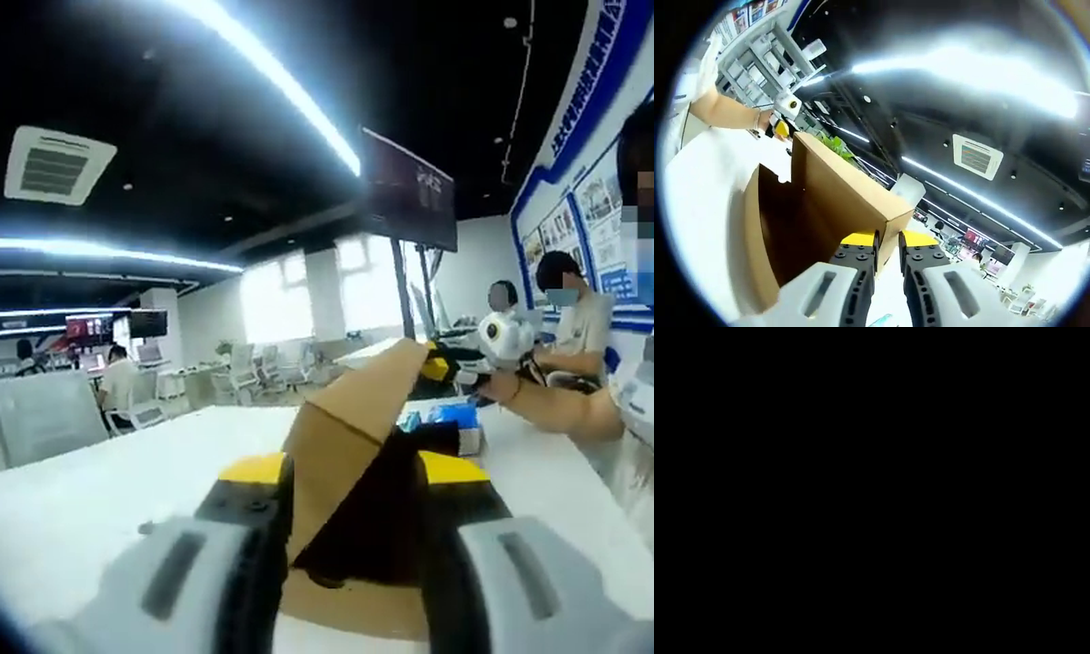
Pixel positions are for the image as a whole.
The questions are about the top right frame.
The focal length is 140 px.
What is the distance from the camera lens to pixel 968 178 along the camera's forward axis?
2979 millimetres

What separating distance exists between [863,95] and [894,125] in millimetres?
1111

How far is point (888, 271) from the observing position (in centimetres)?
43.3

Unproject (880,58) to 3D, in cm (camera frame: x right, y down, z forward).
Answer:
(-5.9, -188.1, 200.2)

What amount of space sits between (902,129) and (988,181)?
93.96 inches

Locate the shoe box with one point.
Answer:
[830,197]

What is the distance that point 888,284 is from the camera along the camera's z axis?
12.67 inches

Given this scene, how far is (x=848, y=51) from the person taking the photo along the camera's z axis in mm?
2191

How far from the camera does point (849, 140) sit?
5698 mm

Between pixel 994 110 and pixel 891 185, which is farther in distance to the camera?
pixel 891 185

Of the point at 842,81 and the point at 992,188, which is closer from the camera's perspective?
the point at 992,188

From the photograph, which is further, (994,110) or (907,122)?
(907,122)

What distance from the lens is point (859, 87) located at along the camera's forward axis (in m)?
3.14

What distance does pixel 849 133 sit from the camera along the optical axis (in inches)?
224.63

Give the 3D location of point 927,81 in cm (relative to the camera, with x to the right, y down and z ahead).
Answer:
(68.2, -131.7, 187.9)

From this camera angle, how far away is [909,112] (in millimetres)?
2784

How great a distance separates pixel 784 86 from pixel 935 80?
2393 millimetres

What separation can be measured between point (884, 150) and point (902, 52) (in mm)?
3618
